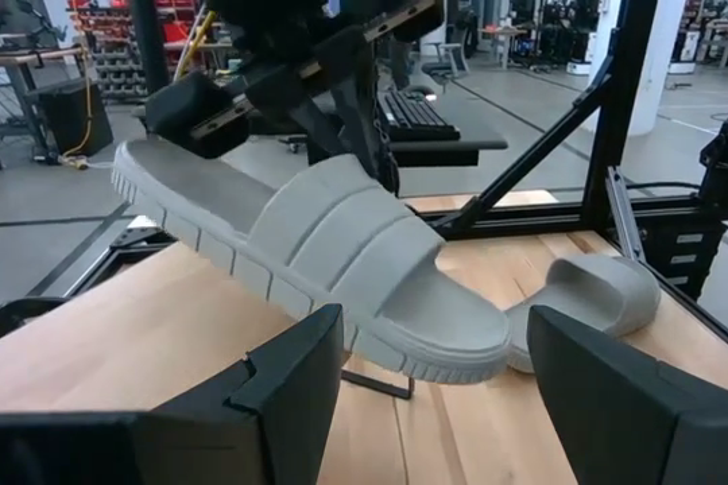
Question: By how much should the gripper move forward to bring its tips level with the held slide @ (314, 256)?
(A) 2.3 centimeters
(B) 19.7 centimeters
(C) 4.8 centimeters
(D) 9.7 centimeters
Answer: D

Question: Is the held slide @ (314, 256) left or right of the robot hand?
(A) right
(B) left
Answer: B

